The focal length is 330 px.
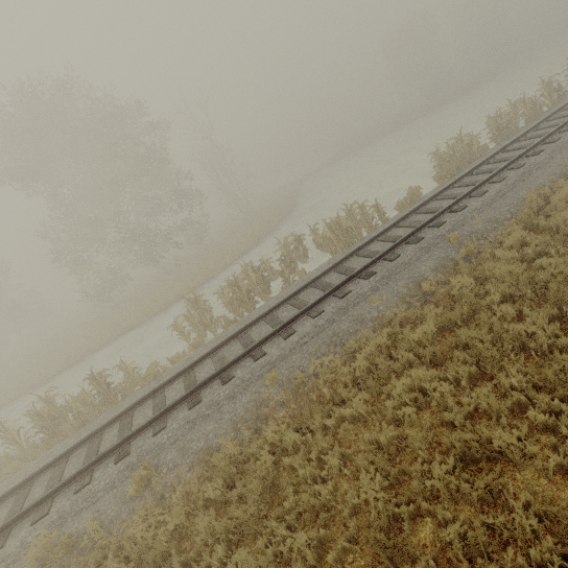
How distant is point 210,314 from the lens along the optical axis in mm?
14916

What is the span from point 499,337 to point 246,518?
5339 mm

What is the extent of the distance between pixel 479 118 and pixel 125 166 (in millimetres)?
28198

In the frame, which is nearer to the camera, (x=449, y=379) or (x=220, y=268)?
(x=449, y=379)

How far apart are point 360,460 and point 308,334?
390cm

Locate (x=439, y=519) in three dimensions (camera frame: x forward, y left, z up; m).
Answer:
(4.33, -2.05, -3.10)

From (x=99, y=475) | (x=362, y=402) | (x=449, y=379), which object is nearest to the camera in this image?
(x=449, y=379)

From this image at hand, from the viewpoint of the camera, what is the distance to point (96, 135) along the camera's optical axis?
2477 cm

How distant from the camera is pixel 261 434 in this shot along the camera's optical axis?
23.3ft

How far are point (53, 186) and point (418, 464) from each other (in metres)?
29.5

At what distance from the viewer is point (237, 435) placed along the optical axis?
7187mm

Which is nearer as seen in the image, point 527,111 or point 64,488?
point 64,488

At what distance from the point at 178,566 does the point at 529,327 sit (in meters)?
7.01

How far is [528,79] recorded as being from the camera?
99.9 ft

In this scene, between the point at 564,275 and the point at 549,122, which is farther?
the point at 549,122

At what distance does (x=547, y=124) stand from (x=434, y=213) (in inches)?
288

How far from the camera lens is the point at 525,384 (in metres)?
5.04

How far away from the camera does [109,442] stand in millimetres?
9149

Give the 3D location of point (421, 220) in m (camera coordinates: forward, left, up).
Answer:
(11.36, -4.76, 2.18)

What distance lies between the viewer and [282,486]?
5.86 metres

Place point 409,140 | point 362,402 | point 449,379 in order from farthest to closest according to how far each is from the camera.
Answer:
point 409,140, point 362,402, point 449,379
